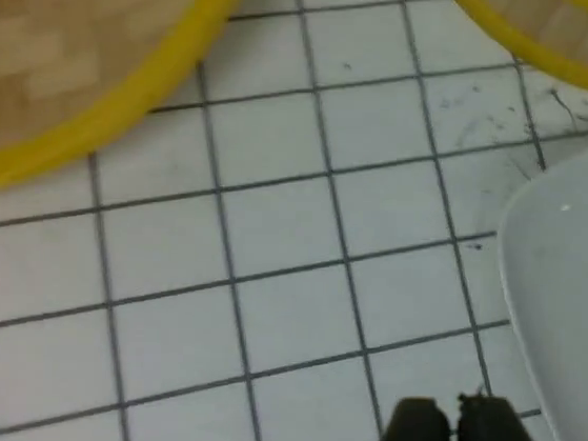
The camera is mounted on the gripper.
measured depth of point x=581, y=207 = 0.398m.
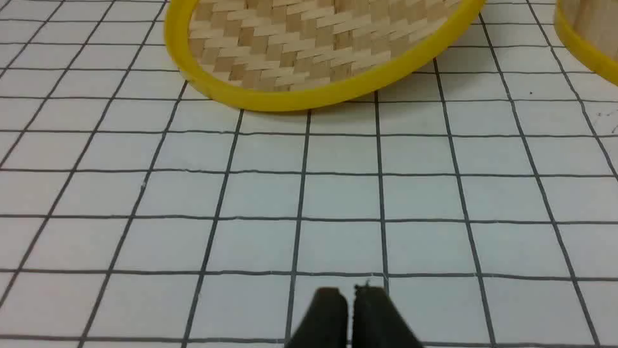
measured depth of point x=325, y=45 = 0.445m.
